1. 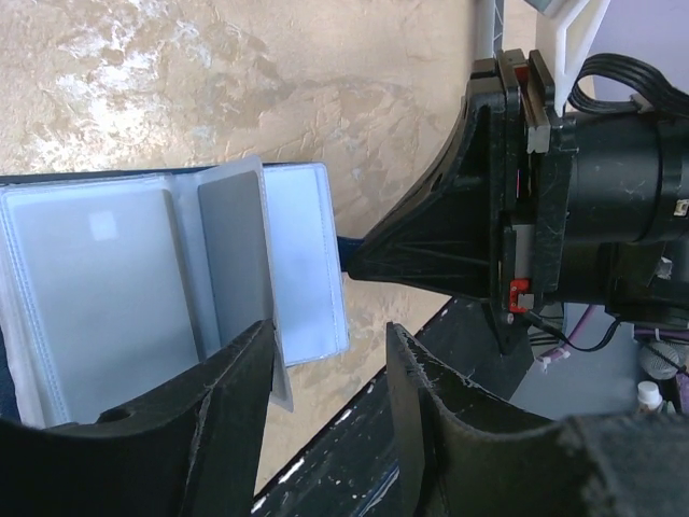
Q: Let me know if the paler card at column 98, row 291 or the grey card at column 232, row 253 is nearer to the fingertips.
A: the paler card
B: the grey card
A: B
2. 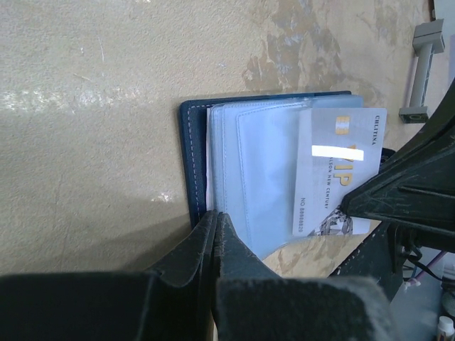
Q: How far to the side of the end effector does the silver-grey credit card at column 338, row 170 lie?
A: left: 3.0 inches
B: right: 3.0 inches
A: B
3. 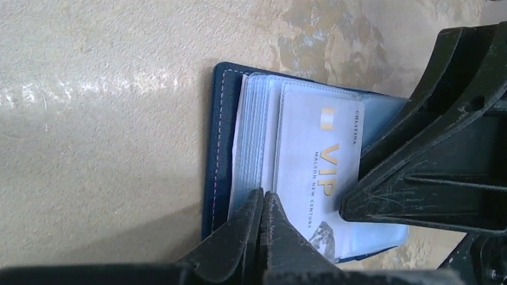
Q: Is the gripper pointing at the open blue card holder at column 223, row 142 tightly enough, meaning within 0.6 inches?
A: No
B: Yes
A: A
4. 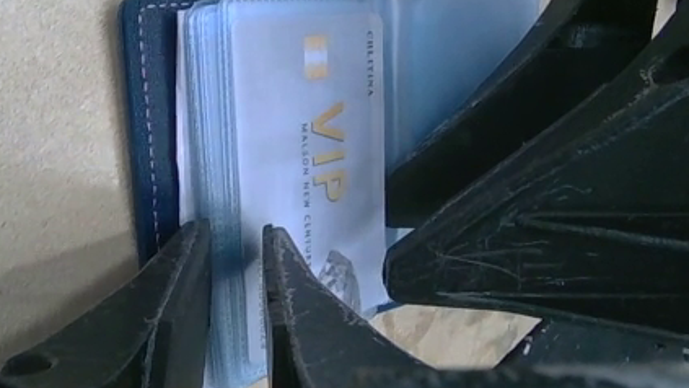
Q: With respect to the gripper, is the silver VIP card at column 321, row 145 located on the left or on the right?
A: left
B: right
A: B
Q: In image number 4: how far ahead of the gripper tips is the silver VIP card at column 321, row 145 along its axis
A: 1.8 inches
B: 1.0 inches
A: B
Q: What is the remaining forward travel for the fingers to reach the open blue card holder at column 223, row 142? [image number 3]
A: 0.6 inches
